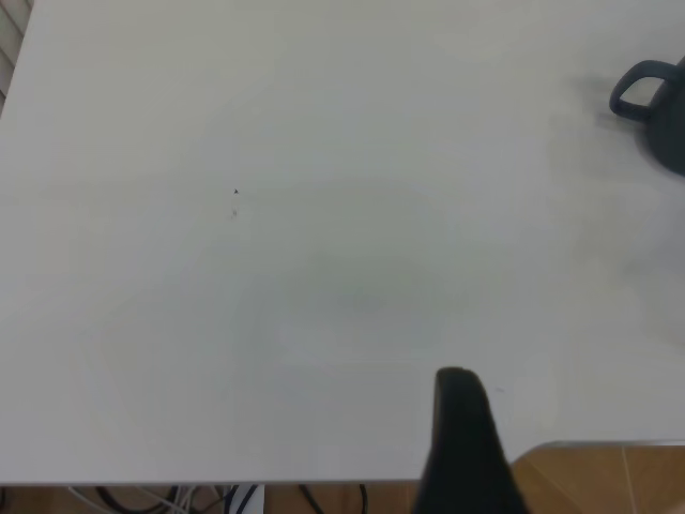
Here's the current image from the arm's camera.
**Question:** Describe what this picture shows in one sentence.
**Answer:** A mostly empty white tabletop seen from above, with part of a dark mug at the right edge, a dark gripper finger at the bottom, and cables on the floor below.

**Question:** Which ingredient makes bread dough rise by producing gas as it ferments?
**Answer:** Yeast

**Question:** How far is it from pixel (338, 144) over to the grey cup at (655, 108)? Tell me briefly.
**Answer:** About 26.1 cm, straight-line.

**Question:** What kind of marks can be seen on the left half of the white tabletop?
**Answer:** A few tiny dark specks

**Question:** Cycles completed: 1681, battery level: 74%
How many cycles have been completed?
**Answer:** 1681 cycles

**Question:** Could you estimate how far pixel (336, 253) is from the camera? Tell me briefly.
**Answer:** Maybe 52.5 cm.

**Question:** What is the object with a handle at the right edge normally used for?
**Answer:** Holding drinks

